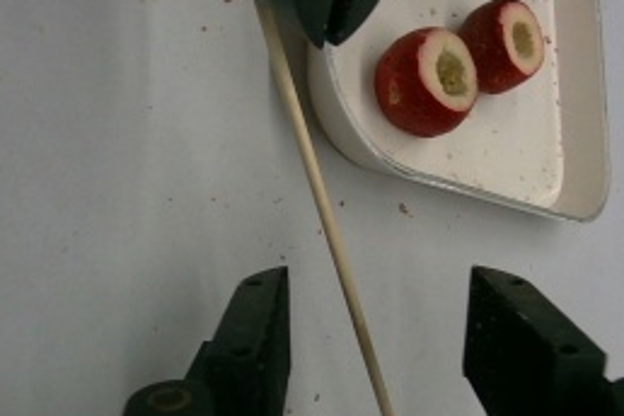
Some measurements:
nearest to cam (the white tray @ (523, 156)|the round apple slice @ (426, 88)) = the round apple slice
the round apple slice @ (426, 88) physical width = 0.031 metres
